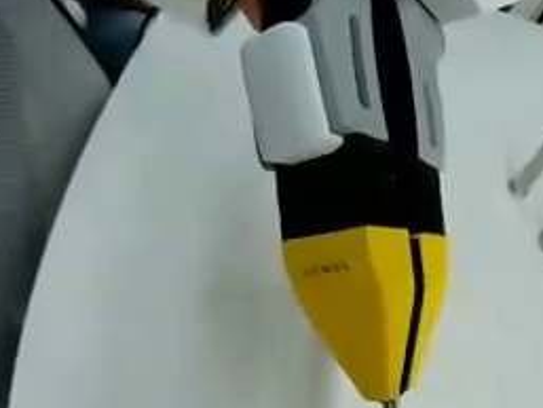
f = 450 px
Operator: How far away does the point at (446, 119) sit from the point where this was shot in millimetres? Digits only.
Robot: 342
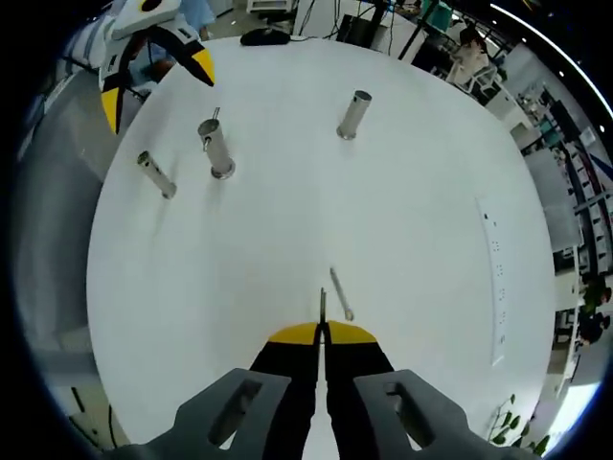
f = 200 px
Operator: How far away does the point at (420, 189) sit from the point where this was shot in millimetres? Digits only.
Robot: 232
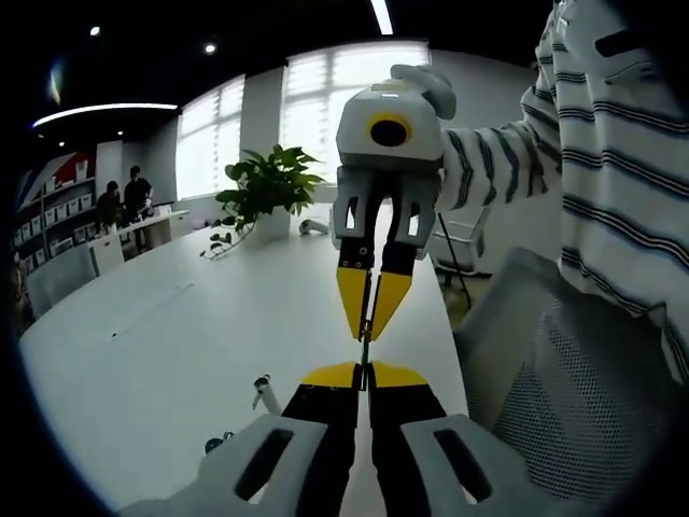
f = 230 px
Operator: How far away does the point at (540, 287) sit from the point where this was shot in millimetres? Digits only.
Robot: 209
